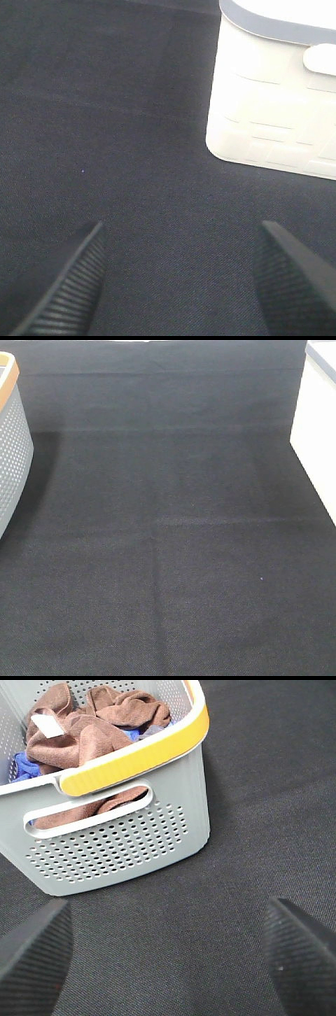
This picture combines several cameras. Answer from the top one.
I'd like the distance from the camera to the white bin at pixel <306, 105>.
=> 34.7 centimeters
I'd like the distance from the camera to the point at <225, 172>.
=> 43.6 centimeters
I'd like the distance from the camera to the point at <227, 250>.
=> 37.6 centimeters
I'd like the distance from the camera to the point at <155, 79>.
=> 53.0 centimeters
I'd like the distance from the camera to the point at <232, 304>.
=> 34.3 centimeters
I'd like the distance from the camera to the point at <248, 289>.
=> 35.3 centimeters
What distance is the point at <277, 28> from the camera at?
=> 29.0 centimeters
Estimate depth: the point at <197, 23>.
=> 63.0 centimeters
